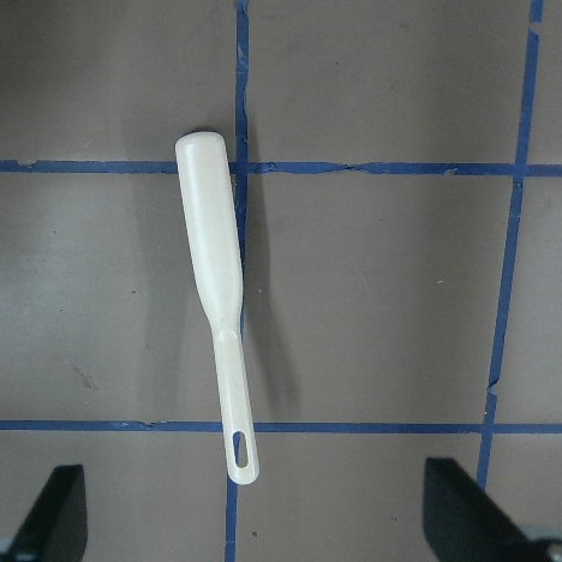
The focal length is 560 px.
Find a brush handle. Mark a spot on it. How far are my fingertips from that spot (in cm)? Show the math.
Where the fingertips would meet: pixel (250, 474), depth ≈ 16.0 cm
Brush handle: pixel (202, 159), depth ≈ 43.5 cm
Ahead = object depth - fingertip depth = 43.5 - 16.0 = 27.5 cm
Right of the fingertips ≈ -1.7 cm
Down from the fingertips ≈ -14.7 cm
Total distance = √(ahead² + right² + down²) = √(27.5² + (-1.7)² + (-14.7)²) = 31.2 cm
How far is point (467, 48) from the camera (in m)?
0.454
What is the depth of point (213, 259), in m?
0.443
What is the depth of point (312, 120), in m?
0.467
